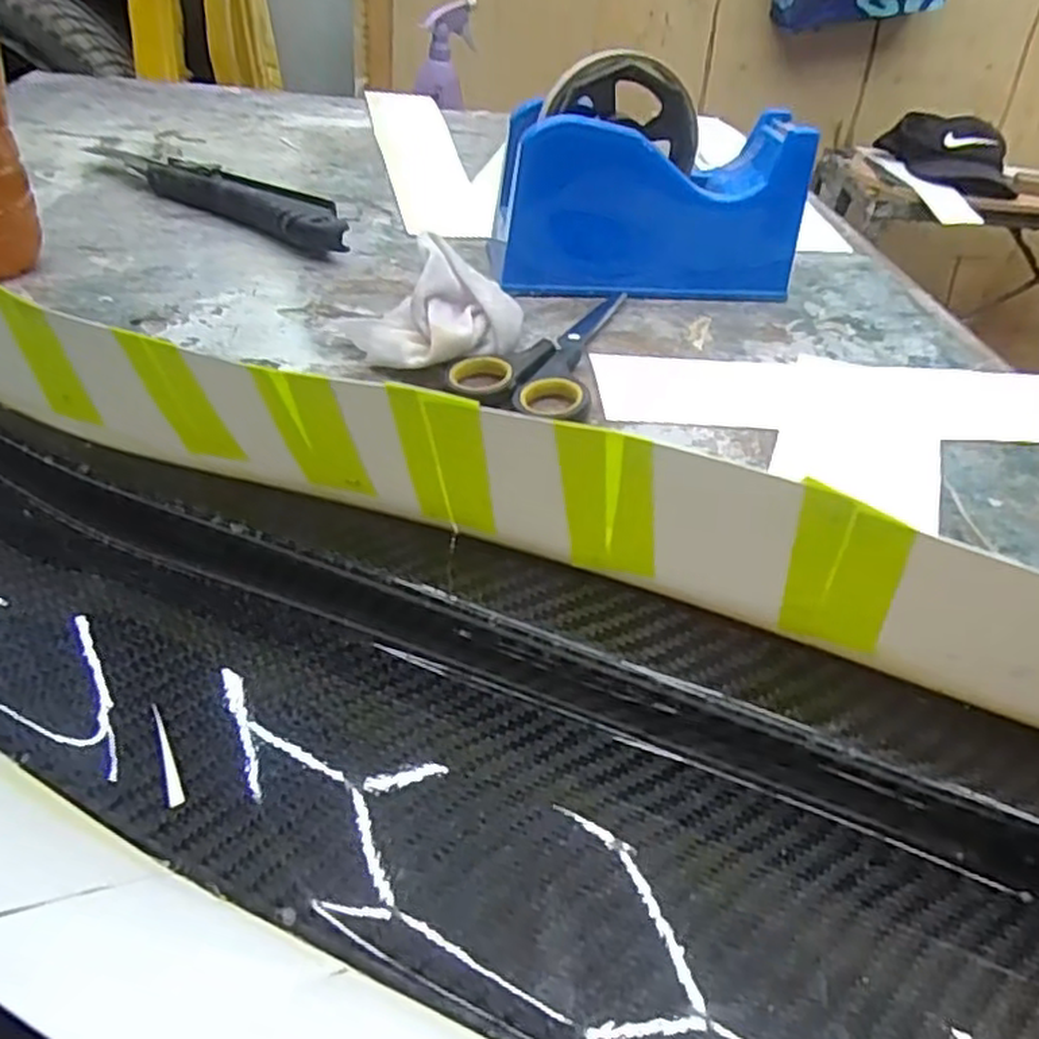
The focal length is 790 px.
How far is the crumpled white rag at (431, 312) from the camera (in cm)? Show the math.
Edge pixels: (467, 263), (370, 366)
Physical size across the view ≈ 6.1 cm
Apparent size = sqrt((467 - 370)^2 + (366 - 263)^2) = 141 px
Distance from the camera = focal length * physical size / apparent size = 790 * 6.1 / 141 = 34.2 cm
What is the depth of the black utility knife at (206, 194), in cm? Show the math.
Edge pixels: (87, 151), (344, 237)
Physical size across the view ≈ 15.6 cm
Apparent size = sqrt((344 - 87)^2 + (237 - 151)^2) = 271 px
Distance from the camera = focal length * physical size / apparent size = 790 * 15.6 / 271 = 45.5 cm
